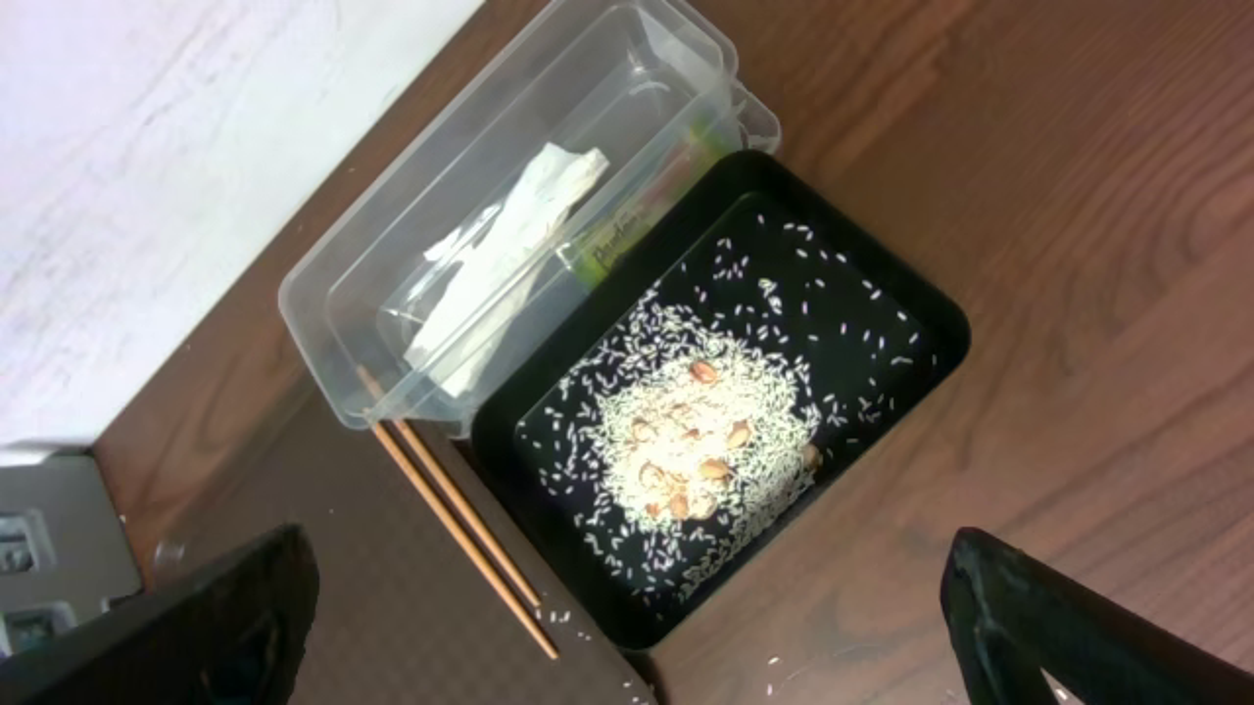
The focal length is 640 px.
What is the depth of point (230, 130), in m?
0.494
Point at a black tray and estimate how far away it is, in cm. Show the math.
Location: (882, 320)
Edges: (545, 556), (865, 236)
Size in the image = √((865 - 545)² + (556 - 236)²) = 453 px
True size ≈ 28.7 cm
Distance = focal length × true size / size in the image = 640 × 28.7 / 453 = 40.5 cm
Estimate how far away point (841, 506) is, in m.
0.372
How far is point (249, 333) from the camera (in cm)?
57.4
